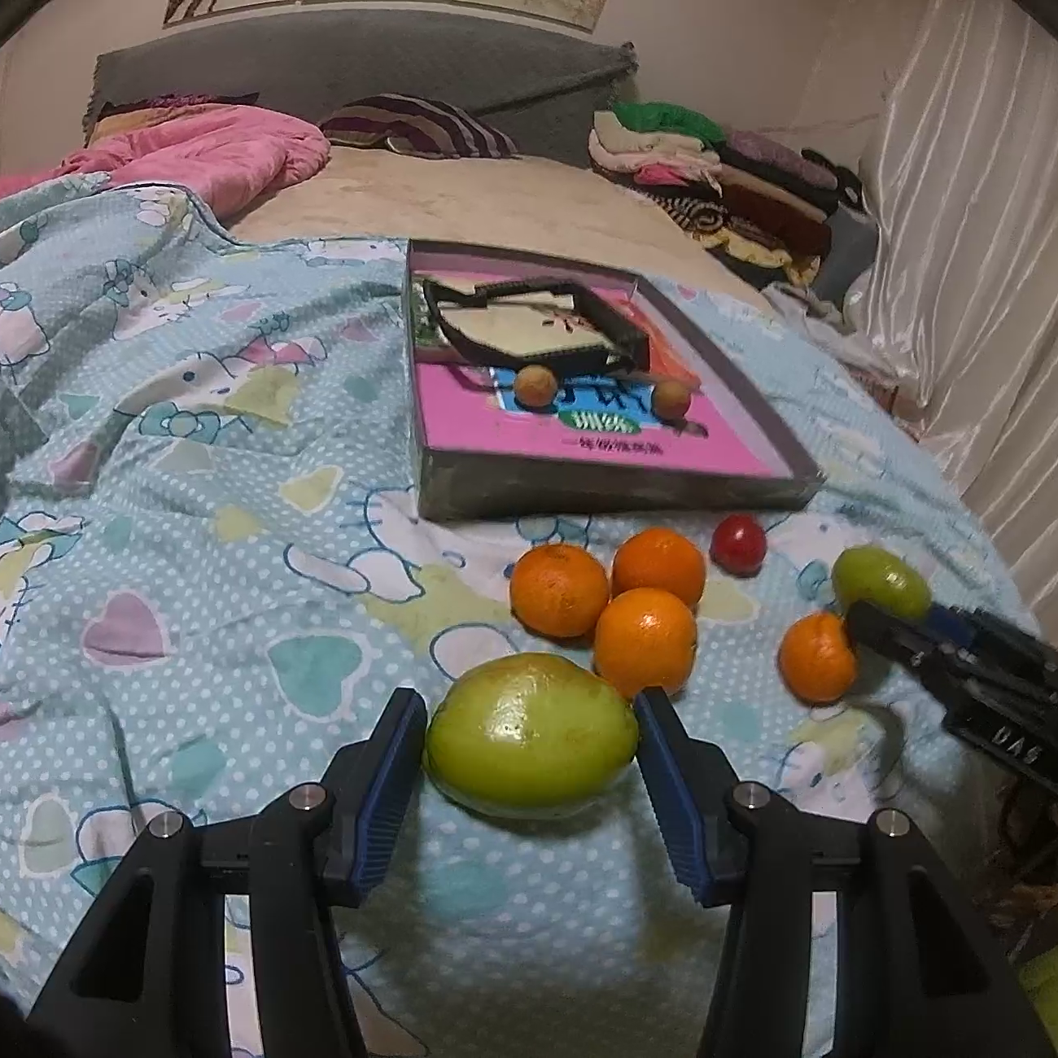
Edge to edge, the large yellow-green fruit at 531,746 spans 0.049 m.
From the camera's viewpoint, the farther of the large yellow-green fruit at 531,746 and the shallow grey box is the shallow grey box.
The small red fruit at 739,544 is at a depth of 0.224 m.
